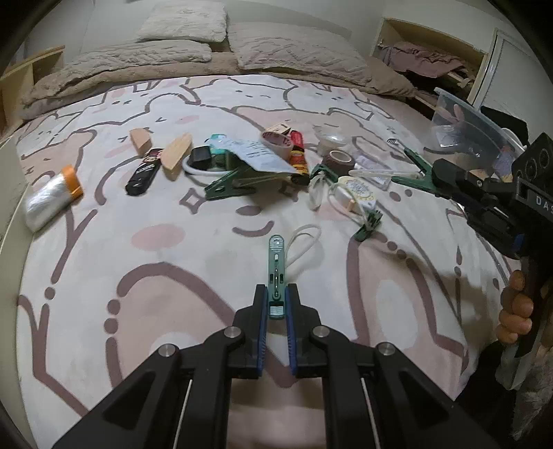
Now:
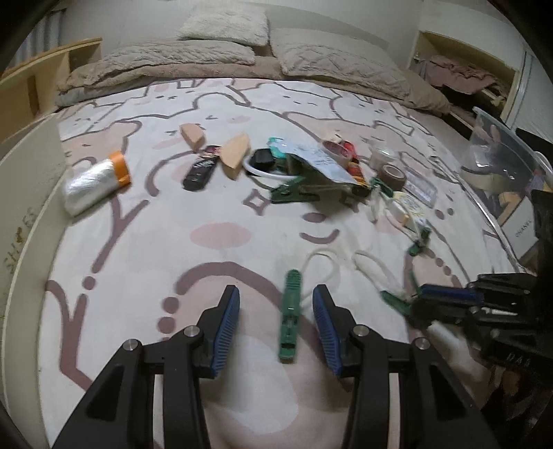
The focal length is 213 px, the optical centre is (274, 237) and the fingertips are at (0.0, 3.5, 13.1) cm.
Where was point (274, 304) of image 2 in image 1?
[203, 299]
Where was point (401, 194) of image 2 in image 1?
[349, 178]
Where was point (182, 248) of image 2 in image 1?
[124, 253]
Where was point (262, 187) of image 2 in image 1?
[199, 185]
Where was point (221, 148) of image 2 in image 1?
[163, 150]
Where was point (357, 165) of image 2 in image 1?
[302, 153]
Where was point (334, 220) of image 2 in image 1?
[270, 211]
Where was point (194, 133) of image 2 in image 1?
[141, 138]
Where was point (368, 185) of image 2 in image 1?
[309, 173]
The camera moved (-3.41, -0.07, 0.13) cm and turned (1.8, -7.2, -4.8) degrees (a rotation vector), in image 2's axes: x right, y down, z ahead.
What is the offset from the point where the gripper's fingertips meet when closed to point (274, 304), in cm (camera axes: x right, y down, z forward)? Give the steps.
Same point in image 1: (203, 299)
Lens distortion: too large to triangulate
Estimated depth ≈ 13.7 cm
Right of the camera ≈ 0.0 cm
Down from the camera ≈ 4.5 cm
From the fingertips = (right, down, depth) - fingertips = (0.0, 4.5, 13.7) - (0.0, 3.5, 13.1) = (0.0, 1.0, 0.6) cm
If I closed now, would that point be between the fingertips? maybe
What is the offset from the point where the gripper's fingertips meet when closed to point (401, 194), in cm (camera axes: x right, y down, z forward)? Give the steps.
Same point in image 1: (349, 178)
Lens distortion: too large to triangulate
Estimated depth ≈ 22.5 cm
Right of the camera ≈ 15.8 cm
Down from the camera ≈ -5.3 cm
From the fingertips = (right, down, depth) - fingertips = (15.8, -5.3, 22.5) - (0.0, 3.5, 13.1) = (15.8, -8.8, 9.4) cm
If I closed now, would that point be between the fingertips? no
